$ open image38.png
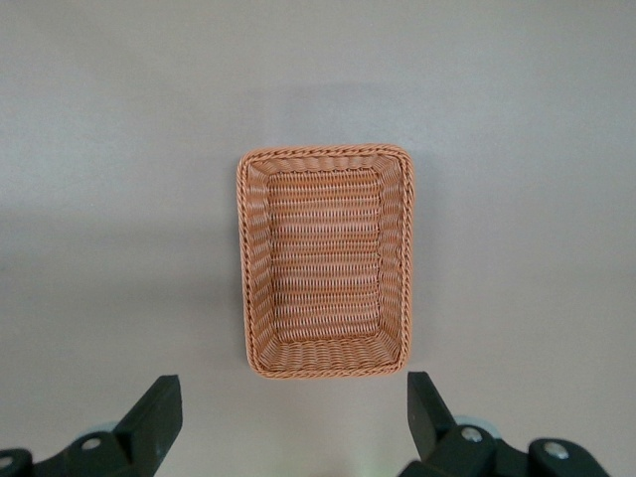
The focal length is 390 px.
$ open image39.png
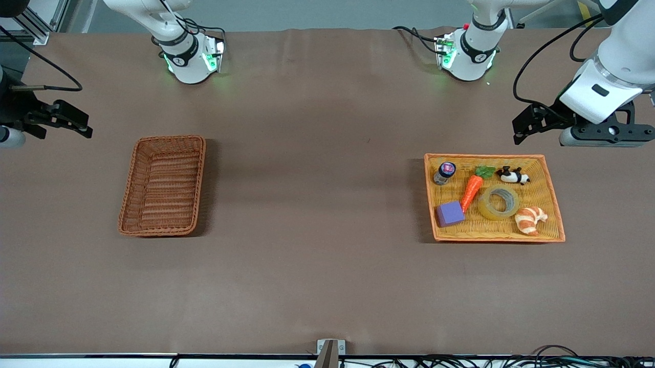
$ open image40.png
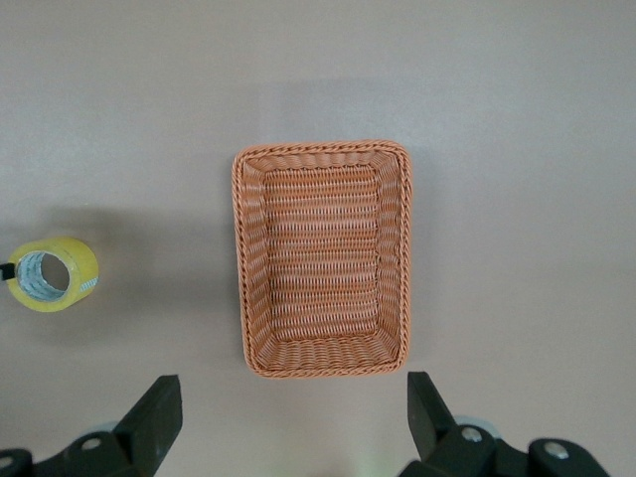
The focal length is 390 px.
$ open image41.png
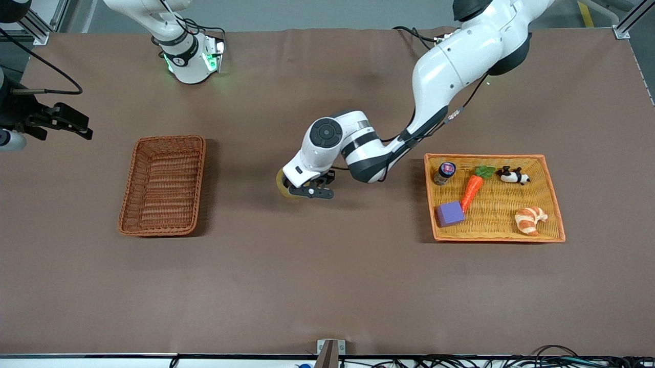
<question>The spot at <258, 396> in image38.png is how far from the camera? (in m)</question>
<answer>0.650 metres.</answer>
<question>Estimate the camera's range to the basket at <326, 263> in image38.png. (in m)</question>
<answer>0.612 metres.</answer>
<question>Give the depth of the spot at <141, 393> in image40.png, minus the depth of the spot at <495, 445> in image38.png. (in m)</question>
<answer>0.545 metres.</answer>
